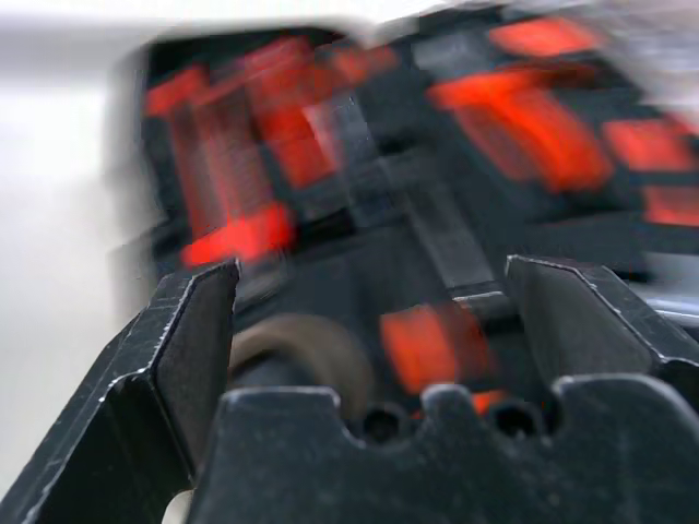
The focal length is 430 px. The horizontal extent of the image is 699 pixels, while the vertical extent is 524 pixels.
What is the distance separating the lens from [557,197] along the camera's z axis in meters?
0.195

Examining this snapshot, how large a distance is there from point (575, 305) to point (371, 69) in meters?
0.198

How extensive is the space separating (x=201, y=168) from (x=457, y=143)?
0.120m

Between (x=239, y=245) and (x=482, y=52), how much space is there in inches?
7.39

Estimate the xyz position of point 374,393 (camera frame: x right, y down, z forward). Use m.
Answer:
(0.009, 0.043, 0.138)

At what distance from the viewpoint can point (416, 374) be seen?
0.143m

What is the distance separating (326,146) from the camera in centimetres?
20.4

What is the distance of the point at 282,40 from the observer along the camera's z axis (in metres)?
0.245

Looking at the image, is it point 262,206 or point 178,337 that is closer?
point 178,337

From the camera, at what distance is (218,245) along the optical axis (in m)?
0.166

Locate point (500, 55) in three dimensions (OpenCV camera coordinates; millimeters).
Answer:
(91, -120, 252)

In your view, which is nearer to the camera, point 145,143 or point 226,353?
point 226,353

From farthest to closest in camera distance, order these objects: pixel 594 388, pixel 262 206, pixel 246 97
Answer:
pixel 246 97
pixel 262 206
pixel 594 388

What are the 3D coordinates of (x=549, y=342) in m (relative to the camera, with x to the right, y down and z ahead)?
(0.041, 0.017, 0.085)

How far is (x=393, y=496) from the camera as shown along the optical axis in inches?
1.53

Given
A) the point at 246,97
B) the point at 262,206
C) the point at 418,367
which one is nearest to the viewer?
the point at 418,367

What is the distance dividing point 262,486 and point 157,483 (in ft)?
0.099

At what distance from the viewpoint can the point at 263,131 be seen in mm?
205

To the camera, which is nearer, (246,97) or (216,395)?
(216,395)

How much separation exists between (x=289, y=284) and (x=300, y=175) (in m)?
0.056

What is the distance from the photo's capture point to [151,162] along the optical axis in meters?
0.199

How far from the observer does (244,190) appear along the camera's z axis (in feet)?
0.601
